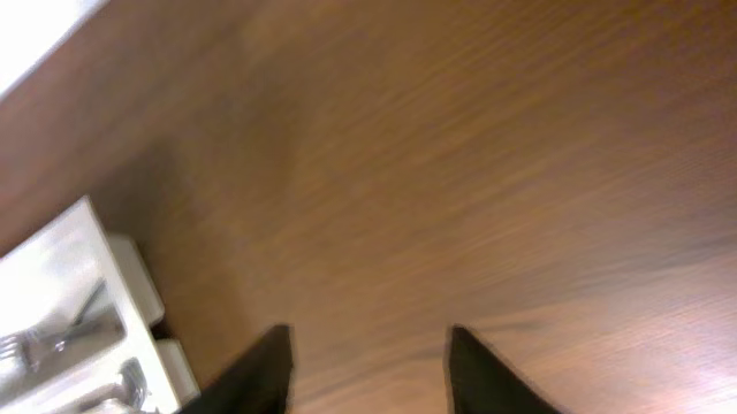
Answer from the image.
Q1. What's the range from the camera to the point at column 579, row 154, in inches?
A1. ~9 inches

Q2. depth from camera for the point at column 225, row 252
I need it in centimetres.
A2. ~32 centimetres

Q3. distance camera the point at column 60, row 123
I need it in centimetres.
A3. ~37 centimetres

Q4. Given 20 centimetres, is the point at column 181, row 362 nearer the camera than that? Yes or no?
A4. no

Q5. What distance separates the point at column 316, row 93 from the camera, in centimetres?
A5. ~29 centimetres

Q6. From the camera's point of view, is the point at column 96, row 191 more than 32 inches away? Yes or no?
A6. no

